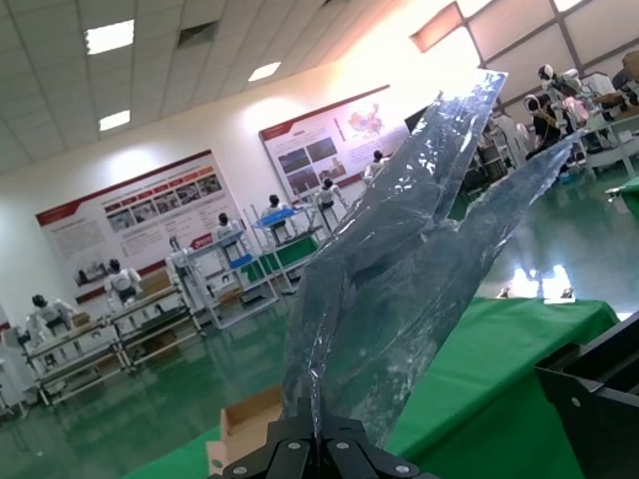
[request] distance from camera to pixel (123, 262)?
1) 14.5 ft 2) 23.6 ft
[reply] 2)
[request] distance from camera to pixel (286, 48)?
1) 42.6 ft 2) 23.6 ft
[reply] 2)
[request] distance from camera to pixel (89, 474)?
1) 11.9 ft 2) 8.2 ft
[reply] 1)
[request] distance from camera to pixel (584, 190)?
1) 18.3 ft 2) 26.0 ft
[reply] 1)
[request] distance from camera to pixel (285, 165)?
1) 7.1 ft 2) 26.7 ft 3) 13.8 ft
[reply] 2)
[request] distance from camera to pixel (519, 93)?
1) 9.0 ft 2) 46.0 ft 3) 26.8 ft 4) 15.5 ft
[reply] 3)
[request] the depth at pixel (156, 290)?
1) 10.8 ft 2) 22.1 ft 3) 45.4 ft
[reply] 2)
